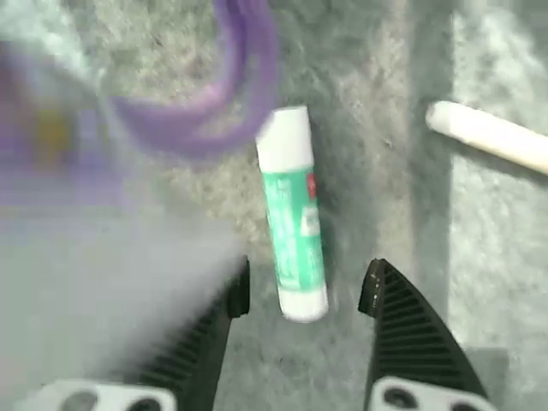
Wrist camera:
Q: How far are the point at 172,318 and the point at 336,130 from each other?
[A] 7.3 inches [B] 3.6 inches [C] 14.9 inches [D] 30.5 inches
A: B
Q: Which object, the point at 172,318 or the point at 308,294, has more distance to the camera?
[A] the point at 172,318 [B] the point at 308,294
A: B
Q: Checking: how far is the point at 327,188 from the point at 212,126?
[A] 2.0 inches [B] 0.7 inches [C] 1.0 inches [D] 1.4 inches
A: A
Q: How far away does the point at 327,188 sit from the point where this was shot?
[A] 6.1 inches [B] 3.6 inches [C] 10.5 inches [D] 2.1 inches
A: A
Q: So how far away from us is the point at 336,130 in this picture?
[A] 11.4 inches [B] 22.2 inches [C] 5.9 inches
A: C
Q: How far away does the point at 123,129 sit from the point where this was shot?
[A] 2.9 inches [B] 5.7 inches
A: B
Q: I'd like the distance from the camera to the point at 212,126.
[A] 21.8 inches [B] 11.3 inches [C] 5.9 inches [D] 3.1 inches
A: C
